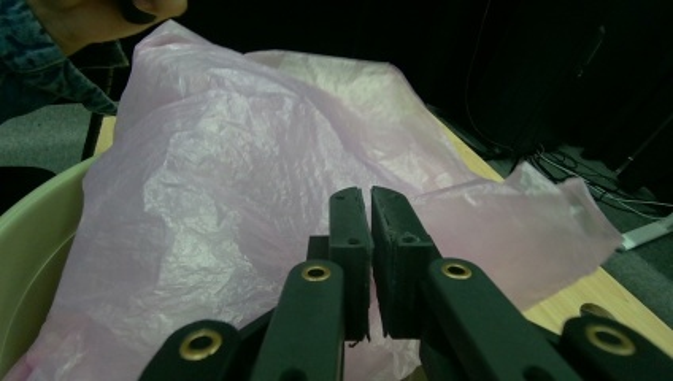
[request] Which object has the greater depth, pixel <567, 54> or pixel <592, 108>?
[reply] Pixel <592, 108>
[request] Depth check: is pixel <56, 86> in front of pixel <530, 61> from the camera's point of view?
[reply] Yes
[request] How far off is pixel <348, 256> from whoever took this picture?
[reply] Approx. 0.08 m
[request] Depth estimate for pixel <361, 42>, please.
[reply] Approx. 1.45 m
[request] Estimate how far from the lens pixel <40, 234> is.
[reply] Approx. 0.17 m
